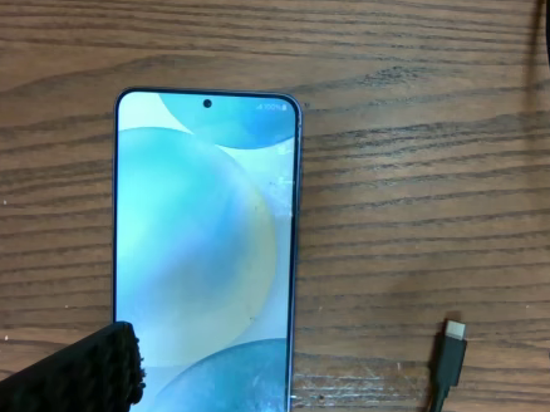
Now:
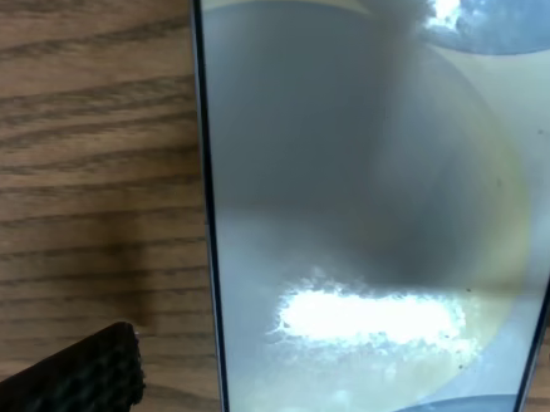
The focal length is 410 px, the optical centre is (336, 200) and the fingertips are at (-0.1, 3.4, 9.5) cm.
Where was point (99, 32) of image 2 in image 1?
[73, 139]
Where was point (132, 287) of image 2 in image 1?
[69, 274]
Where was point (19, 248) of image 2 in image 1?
[8, 250]
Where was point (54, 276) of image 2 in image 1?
[23, 268]
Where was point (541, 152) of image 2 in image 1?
[273, 193]
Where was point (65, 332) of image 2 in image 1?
[22, 306]
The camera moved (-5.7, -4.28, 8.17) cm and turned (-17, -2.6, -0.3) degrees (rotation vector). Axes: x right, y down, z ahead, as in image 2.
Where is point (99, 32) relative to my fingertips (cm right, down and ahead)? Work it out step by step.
Same point in image 1: (73, 139)
Lens distortion: small, but the parallax is too slight for a reliable depth
Depth ~ 7.8 cm
Right of the camera = (x - centre x) * depth / focal length = (99 - 336) * 7.8 / 410 = -4.5 cm
Down from the camera = (y - centre y) * depth / focal length = (32 - 200) * 7.8 / 410 = -3.2 cm
Offset = (right, down, depth) - fingertips = (-4.5, -3.2, 7.8) - (-0.1, 3.4, 9.5) = (-4.4, -6.6, -1.7) cm
Would the fingertips close on that exact spot? no
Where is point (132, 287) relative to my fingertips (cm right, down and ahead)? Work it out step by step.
Same point in image 1: (69, 274)
Lens distortion: small
Without the rotation = (69, 274) rotated by (17, 2.6, 0.3) degrees = (97, 150)
Shift in y = 150 - 287 = -137 px
Pixels from centre = 150 - 200 = -50 px
Depth = (focal length * move down - pixels from centre * move ahead) / shift = (410 * (-4.28) - (-50) * 8.17) / (-137) = (-1754.8 - (-408.5)) / (-137) = -1346.3 / (-137) = 9.8 cm
Right of the camera = (x - centre x) * depth / focal length = (132 - 336) * 9.8 / 410 = -4.9 cm
Down from the camera = (y - centre y) * depth / focal length = (287 - 200) * 9.8 / 410 = 2.1 cm
Offset = (right, down, depth) - fingertips = (-4.9, 2.1, 9.8) - (-0.1, 3.4, 9.5) = (-4.8, -1.3, 0.3) cm
Would the fingertips close on that exact spot? maybe
